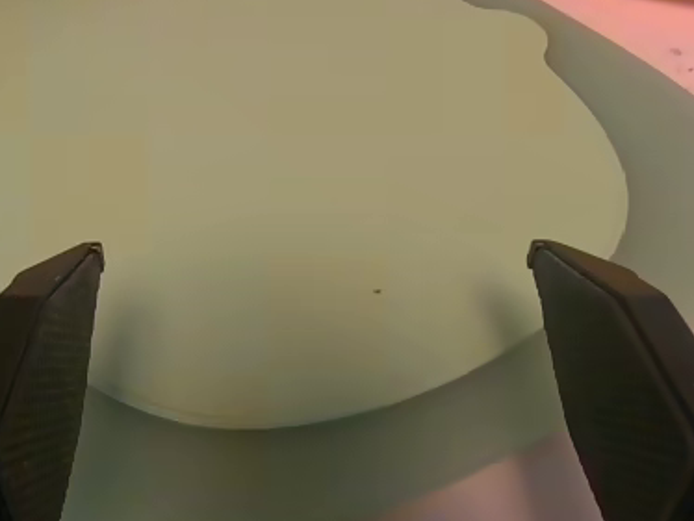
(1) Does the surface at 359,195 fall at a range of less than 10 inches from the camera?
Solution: Yes
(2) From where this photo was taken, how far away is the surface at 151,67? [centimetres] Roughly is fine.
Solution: 24 centimetres
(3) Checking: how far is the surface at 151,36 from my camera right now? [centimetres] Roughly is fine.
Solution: 25 centimetres
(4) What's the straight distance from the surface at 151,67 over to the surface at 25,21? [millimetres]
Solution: 62 millimetres
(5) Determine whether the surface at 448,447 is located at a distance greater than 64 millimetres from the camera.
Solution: Yes
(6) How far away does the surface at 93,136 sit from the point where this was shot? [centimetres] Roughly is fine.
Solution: 21 centimetres
